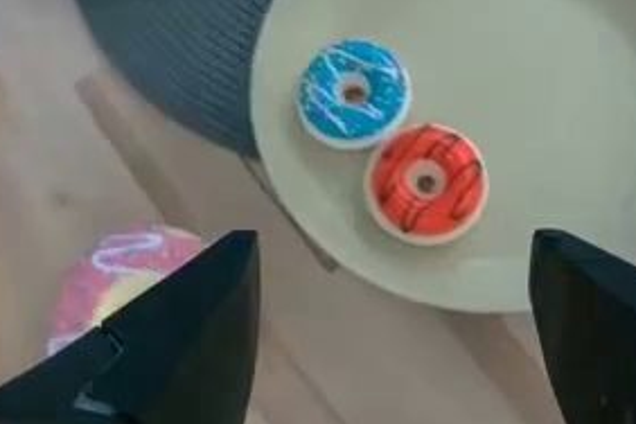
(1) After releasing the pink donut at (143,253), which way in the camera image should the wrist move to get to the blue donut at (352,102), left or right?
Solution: right
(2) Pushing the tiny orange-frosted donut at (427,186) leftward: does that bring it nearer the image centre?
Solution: yes
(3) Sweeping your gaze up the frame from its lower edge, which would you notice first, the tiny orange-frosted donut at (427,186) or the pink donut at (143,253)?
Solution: the pink donut
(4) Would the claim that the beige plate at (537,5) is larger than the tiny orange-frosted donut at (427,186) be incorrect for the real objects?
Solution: no
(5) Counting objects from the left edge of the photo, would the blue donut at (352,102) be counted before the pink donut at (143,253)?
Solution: no
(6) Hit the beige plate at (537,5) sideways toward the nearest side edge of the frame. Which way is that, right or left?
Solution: right
